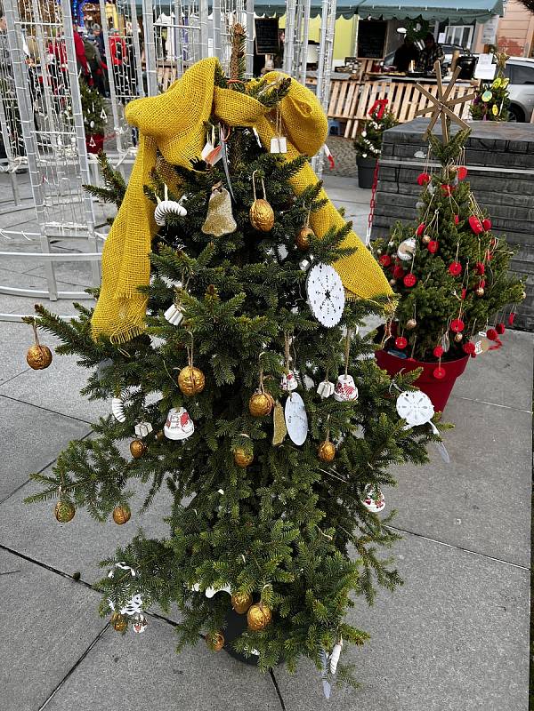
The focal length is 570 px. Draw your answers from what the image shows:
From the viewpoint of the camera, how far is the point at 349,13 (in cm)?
1542

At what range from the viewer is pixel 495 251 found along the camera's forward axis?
360 cm

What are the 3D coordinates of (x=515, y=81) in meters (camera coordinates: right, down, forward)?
(5.93, -6.54, 13.55)

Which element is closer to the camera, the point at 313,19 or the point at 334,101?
the point at 334,101

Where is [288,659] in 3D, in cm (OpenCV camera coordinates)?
(7, 91, 170)

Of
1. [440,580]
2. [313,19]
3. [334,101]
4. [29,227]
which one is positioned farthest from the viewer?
[313,19]

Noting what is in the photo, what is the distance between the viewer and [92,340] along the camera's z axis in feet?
6.35

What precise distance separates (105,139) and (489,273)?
1064cm

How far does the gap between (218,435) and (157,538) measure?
134cm

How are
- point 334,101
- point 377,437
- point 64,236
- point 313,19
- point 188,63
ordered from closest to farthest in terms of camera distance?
point 377,437
point 64,236
point 188,63
point 334,101
point 313,19

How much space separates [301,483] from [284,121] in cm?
118

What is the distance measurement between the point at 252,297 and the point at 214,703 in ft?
5.20

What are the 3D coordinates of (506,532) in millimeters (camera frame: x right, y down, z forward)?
(1285, 951, 3047)

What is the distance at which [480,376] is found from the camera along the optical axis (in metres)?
4.52

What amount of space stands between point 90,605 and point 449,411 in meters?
2.64

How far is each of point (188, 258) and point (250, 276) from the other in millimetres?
281

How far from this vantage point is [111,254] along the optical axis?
1.77 meters

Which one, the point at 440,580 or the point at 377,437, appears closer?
the point at 377,437

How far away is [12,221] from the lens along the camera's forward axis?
7742mm

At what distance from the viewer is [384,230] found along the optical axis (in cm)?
538

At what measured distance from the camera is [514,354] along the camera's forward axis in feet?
16.0

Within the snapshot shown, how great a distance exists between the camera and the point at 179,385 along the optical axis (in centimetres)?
163
